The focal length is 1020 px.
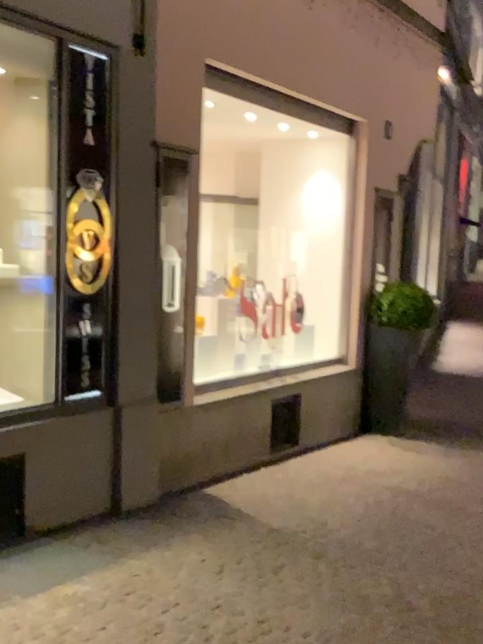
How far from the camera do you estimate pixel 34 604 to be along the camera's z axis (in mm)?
3908

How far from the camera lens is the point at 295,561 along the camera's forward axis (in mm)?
4841

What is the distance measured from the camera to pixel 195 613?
13.1 ft

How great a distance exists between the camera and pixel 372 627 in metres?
4.06
